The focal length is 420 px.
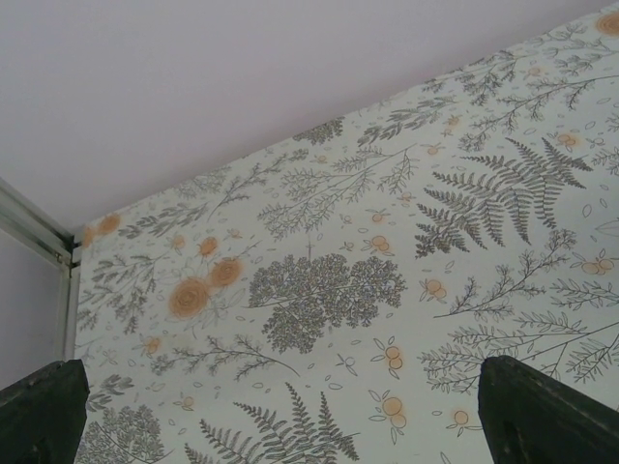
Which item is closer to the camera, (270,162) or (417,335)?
(417,335)

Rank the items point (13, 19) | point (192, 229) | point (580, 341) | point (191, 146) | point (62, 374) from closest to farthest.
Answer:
point (62, 374)
point (580, 341)
point (13, 19)
point (192, 229)
point (191, 146)

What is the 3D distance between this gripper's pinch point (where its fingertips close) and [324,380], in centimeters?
22.5

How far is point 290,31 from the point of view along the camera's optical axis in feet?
1.283

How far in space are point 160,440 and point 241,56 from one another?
34.2cm

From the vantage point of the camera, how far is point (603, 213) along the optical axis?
0.329 meters

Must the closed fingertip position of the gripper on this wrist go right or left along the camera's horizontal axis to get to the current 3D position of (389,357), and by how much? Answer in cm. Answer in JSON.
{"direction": "right", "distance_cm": 6.3}

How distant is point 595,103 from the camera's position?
1.268 feet

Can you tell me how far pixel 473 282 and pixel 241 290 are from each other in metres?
0.187

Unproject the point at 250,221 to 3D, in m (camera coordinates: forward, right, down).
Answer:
(0.409, -0.058, -0.010)

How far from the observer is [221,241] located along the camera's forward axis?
0.404 meters

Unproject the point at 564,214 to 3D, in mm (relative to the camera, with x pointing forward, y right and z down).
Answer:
(336, 194, -14)

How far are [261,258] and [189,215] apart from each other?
0.108 metres

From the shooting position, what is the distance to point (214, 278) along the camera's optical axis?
38.1 cm

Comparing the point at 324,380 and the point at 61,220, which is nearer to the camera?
the point at 324,380

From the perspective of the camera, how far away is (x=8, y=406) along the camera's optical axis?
0.066 metres

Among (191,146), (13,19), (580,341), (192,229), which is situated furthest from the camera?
(191,146)

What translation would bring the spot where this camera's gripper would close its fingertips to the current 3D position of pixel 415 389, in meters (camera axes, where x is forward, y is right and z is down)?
(0.195, 0.078, 0.072)

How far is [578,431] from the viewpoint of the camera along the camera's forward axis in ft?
0.223

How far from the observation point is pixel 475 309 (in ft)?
1.019

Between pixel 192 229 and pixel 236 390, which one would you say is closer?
pixel 236 390

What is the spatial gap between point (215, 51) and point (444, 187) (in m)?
0.243

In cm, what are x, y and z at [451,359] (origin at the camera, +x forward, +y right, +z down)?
(29.6, 9.6, 8.7)

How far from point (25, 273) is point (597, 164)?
559 millimetres

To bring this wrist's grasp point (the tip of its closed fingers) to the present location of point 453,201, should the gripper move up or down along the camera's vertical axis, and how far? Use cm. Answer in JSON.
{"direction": "up", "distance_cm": 6.0}

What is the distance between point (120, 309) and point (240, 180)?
17.8 centimetres

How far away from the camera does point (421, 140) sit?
1.353ft
